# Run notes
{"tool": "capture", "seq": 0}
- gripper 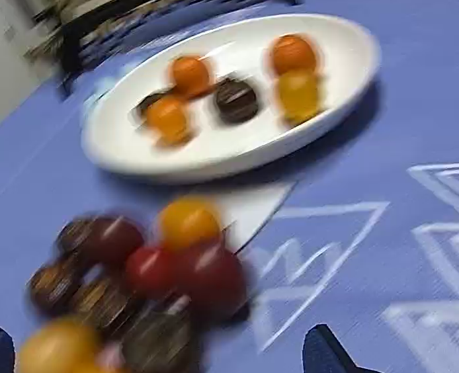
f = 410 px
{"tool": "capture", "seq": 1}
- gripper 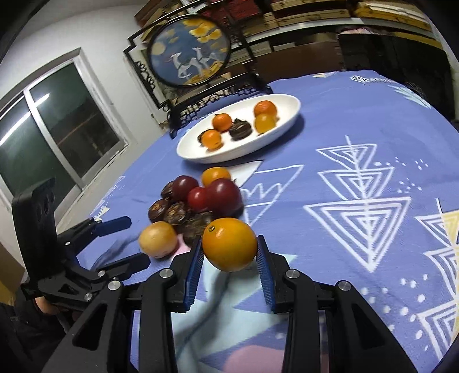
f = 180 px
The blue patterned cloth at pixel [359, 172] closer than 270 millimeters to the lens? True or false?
True
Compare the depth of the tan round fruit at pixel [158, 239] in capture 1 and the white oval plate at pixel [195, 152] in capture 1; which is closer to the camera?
The tan round fruit
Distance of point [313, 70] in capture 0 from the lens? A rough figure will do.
317 millimeters
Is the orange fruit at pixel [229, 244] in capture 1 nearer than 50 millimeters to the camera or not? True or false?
False
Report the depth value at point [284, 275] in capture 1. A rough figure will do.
74 millimeters
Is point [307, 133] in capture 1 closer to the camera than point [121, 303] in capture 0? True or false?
False
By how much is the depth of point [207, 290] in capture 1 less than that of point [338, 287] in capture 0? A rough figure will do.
59 millimeters
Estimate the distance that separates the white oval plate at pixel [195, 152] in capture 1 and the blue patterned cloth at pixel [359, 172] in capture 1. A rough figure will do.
296 millimeters
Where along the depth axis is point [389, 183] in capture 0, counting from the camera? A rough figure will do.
231 millimeters
